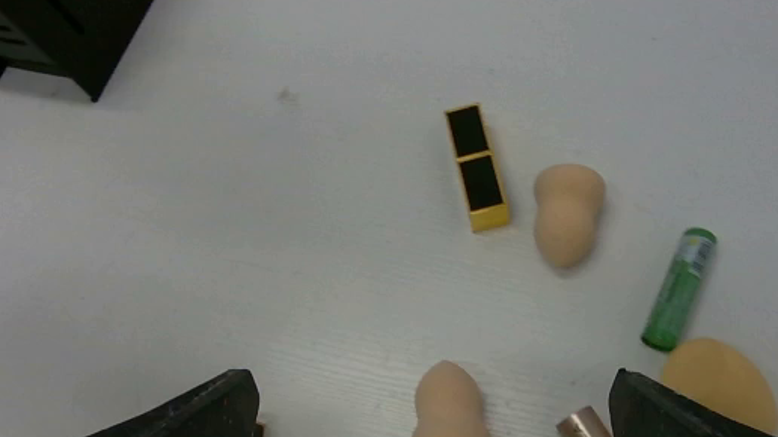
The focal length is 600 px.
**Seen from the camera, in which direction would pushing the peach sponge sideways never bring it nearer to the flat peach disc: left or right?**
left

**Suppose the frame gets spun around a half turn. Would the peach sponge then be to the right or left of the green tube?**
right

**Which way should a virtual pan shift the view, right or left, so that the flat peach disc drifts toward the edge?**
left

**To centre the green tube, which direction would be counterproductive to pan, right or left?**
left

